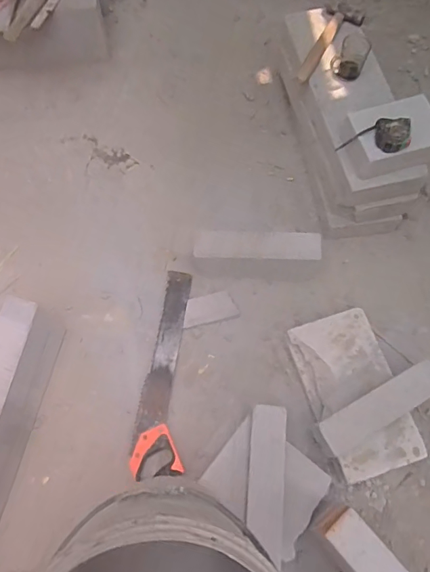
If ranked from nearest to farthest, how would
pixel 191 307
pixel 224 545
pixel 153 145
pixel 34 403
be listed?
pixel 224 545, pixel 34 403, pixel 191 307, pixel 153 145

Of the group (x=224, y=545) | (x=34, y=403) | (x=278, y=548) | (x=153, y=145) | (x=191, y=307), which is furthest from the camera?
(x=153, y=145)

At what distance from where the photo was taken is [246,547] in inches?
18.23

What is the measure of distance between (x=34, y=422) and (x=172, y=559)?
472mm

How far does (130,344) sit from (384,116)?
81.3 cm

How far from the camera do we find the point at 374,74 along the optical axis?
3.837 feet

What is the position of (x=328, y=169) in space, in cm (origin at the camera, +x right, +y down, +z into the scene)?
(29.2, -29.9, 116.3)

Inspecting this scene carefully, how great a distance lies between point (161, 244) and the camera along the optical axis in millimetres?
1219

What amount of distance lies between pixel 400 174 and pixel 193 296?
1.933ft

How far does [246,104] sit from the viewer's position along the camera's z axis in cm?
141.5

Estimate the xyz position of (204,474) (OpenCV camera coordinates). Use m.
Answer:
(-0.022, 0.412, 0.990)

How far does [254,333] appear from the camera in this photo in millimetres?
1159

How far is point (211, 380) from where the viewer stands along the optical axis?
1114 millimetres

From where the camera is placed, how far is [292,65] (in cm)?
128.8

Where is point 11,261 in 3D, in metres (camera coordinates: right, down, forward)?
(-0.543, -0.065, 1.213)

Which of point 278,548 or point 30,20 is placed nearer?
point 278,548

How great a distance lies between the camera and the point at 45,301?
1162 millimetres

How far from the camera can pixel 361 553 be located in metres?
0.833

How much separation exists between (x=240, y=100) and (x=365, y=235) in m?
0.585

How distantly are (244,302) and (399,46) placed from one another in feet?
3.537

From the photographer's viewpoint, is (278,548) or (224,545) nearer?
(224,545)

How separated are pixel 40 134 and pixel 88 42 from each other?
398 mm

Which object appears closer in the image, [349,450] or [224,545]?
[224,545]
